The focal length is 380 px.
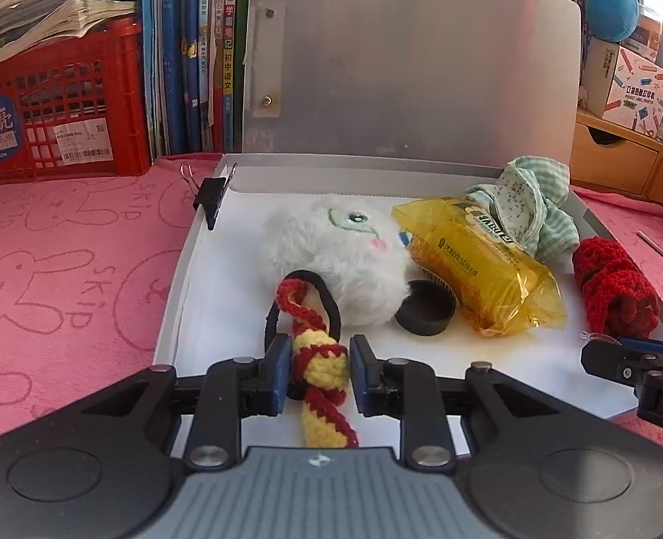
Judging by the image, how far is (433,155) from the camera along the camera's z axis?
321 mm

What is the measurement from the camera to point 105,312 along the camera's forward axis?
0.606 ft

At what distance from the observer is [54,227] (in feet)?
0.776

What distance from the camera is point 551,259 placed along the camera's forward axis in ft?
0.822

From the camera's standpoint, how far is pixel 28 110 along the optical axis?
24.7 cm

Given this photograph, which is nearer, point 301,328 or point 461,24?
point 301,328

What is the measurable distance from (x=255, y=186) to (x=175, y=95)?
120 millimetres

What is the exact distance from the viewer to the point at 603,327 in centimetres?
18.8

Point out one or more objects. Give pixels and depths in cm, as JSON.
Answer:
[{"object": "yellow snack pack", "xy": [478, 272], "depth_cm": 18.4}, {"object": "white fluffy toy", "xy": [337, 257], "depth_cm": 18.0}, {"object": "red crate", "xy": [29, 111], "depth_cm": 24.8}, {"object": "open grey box", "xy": [171, 312], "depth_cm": 15.1}, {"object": "black cap", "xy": [425, 315], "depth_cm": 19.4}, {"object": "black binder clip", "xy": [208, 191], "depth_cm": 22.3}]

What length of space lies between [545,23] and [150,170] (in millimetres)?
399

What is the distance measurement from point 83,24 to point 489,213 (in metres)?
0.289

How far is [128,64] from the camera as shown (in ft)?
0.793

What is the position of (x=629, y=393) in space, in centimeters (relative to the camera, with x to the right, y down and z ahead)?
(18.1, 7.7, 16.6)

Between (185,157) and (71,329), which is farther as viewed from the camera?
(185,157)

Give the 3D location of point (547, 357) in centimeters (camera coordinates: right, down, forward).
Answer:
(12.4, 5.1, 18.8)

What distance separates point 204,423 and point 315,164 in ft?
0.768

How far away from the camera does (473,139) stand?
315 millimetres

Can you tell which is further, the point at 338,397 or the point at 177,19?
the point at 177,19
